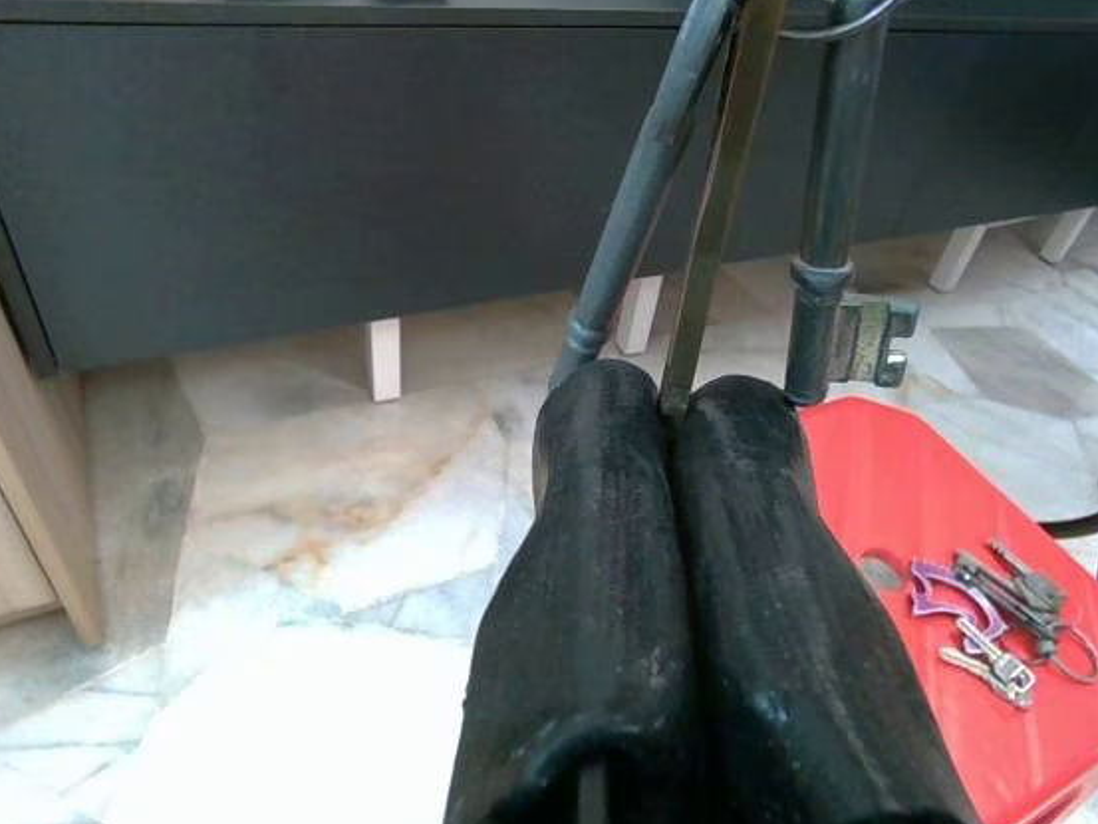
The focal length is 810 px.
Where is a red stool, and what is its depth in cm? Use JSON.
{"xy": [892, 511], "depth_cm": 49.2}
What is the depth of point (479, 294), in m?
0.939
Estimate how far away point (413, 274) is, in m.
0.879
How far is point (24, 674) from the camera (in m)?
0.756
